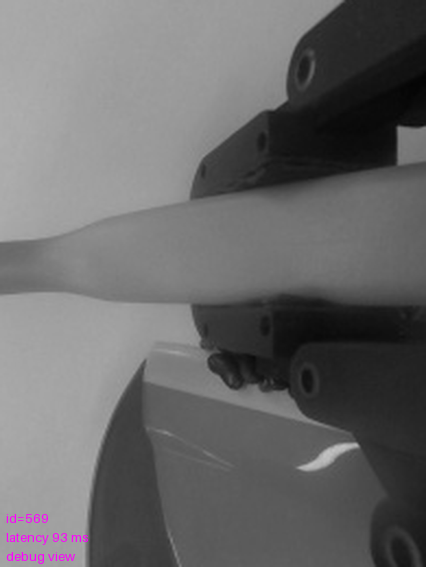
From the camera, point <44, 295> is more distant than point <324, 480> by 103 millimeters.
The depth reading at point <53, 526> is 244 millimeters.
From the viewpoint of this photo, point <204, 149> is 185 millimeters away.
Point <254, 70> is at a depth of 171 millimeters.
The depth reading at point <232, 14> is 178 millimeters.
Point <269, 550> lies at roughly 161 millimeters from the camera.
